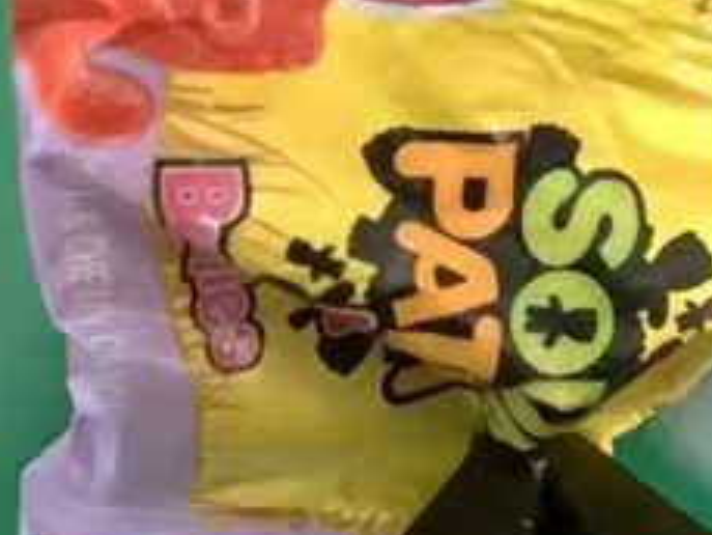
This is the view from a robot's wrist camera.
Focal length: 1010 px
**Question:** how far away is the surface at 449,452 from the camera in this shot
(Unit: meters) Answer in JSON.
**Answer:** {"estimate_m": 0.100}

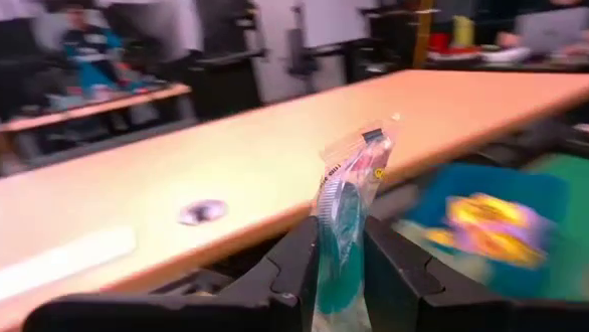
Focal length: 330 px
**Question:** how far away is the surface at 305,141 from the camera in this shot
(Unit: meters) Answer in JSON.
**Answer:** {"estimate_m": 0.799}

